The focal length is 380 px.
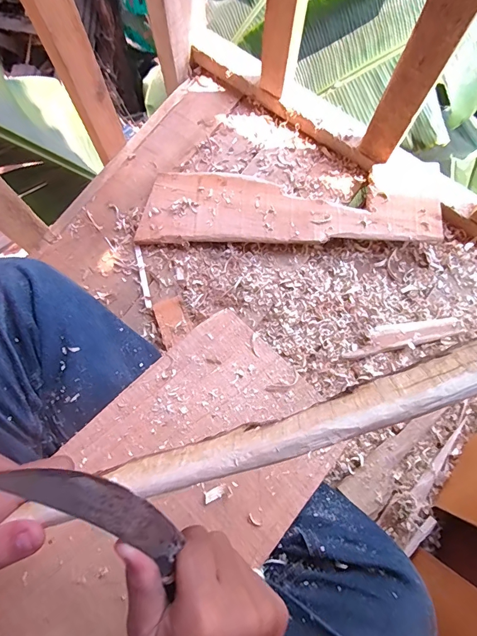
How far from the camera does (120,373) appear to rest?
15.28 inches

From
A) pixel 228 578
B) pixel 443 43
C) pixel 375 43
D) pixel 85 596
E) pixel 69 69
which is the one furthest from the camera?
pixel 375 43

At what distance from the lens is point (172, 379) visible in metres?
0.379

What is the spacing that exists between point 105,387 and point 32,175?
81.1 cm

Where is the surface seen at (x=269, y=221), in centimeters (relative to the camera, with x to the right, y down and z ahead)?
(4.8, -15.0, 59.3)

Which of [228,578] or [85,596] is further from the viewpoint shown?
[85,596]

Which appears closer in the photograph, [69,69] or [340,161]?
[69,69]

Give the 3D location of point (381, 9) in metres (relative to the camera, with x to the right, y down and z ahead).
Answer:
(0.448, -0.963, 1.193)

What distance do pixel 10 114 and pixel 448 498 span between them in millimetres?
1086

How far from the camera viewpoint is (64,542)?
315 mm

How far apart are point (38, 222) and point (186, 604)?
57.9 cm

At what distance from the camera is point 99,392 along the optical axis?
36.9 centimetres

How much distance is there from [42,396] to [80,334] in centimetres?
6.4

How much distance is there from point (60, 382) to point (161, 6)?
23.12 inches

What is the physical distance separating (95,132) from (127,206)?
0.389 ft

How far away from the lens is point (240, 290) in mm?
590

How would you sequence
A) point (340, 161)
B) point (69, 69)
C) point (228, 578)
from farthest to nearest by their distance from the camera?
point (340, 161), point (69, 69), point (228, 578)

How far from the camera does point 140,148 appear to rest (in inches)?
25.98

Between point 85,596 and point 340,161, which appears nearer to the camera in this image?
point 85,596

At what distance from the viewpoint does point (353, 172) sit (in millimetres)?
643

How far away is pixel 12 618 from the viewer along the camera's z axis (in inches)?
11.56

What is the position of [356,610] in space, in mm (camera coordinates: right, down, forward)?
(99, 245, 321)

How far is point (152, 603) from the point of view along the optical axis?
19.6 cm
